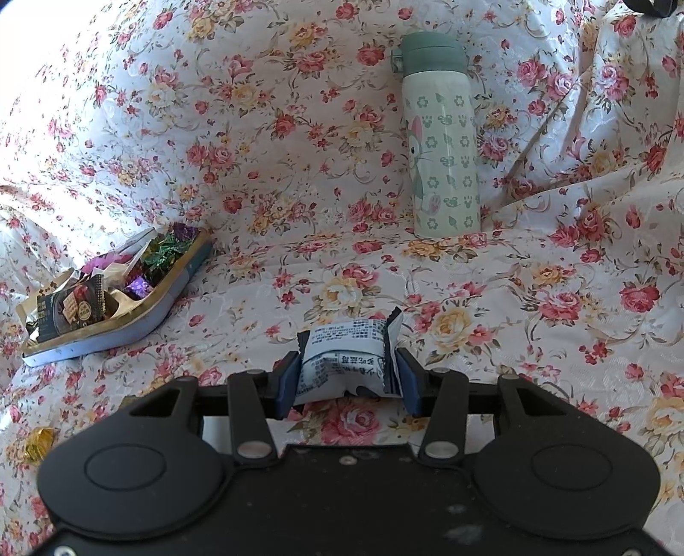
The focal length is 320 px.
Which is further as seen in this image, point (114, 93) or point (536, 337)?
point (114, 93)

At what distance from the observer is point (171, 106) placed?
9.99 inches

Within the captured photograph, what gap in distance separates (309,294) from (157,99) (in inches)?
10.11

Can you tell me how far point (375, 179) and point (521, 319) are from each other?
0.23 metres

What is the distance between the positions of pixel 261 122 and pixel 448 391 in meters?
0.31

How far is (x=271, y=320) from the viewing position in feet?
0.74

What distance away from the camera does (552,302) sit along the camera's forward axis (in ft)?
0.55

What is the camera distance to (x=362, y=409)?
0.15m

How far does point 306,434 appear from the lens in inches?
5.60

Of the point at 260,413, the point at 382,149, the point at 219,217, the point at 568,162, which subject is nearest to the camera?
the point at 260,413

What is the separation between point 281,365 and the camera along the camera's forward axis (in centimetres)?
11.0

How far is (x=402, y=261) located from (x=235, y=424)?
0.19m

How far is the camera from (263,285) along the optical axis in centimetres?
26.5

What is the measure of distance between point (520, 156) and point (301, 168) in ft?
0.77

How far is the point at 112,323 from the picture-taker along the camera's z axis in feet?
0.73

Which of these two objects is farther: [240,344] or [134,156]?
[134,156]

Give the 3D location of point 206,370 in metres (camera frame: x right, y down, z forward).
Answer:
(-0.098, 0.060, 0.197)

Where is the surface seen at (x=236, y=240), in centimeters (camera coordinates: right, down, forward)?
(-14.1, -5.1, 37.4)

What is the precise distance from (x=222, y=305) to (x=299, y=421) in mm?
147

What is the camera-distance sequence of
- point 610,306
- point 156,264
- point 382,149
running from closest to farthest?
point 610,306 → point 156,264 → point 382,149

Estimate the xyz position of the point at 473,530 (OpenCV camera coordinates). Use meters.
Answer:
(0.019, 0.038, 0.035)

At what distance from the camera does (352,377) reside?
0.12 meters
